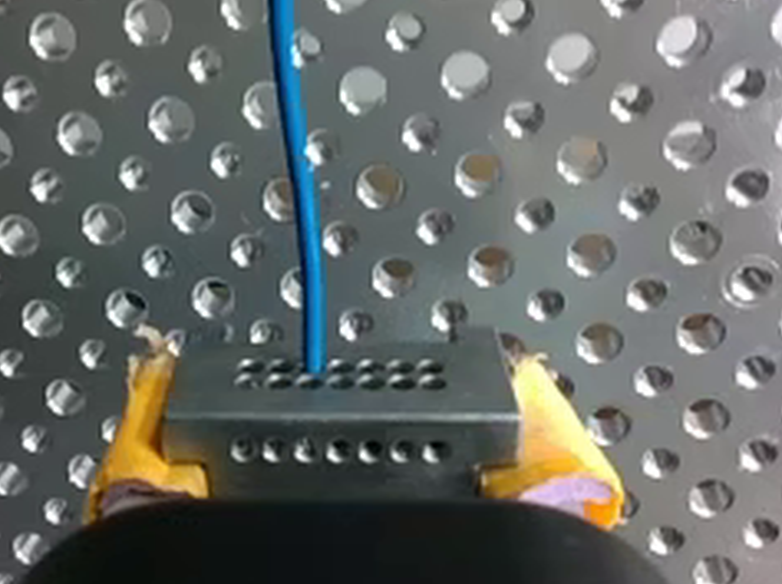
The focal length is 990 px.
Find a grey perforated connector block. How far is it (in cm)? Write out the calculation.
Location: (384, 427)
Edges: (162, 434), (515, 411)
Size in pixels = √((515 - 162)² + (434 - 411)²) = 354 px
Physical size ≈ 4.1 cm
Depth = focal length · physical size / size in pixels = 990 · 4.1 / 354 = 11.5 cm
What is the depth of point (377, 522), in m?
0.081
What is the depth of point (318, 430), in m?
0.114
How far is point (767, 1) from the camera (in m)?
0.181
